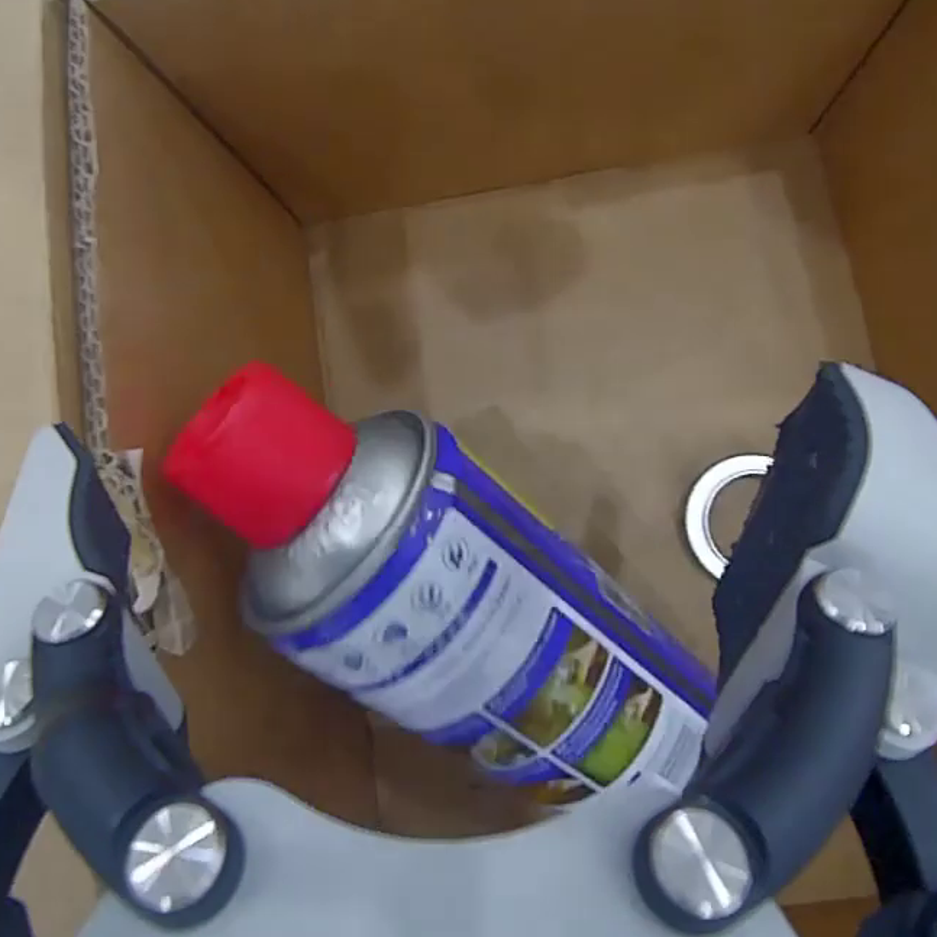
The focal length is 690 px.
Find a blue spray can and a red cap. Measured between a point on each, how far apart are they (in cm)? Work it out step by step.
Blue spray can: pixel (462, 603), depth ≈ 13.7 cm
Red cap: pixel (259, 435), depth ≈ 13.8 cm
Gap across the image ≈ 5.2 cm
Depth gap = 13.8 - 13.7 = 0.1 cm
Distance = sqrt(gap across the image^2 + depth gap^2) = sqrt(5.2^2 + 0.1^2) = 5.2 cm
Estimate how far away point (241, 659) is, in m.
0.173
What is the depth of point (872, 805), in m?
0.074
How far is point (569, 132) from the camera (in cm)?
23.8
